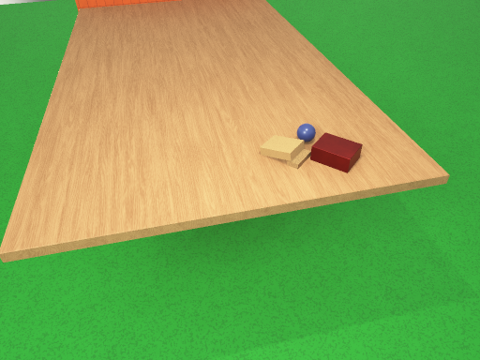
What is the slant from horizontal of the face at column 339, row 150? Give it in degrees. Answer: 2
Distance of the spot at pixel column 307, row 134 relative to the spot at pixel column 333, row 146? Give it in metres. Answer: 0.087
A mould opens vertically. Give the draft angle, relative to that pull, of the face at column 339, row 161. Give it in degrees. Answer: 1
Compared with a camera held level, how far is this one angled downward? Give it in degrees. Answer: 39
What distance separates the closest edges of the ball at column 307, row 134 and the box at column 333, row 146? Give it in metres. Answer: 0.026
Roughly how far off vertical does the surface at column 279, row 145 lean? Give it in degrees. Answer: 79
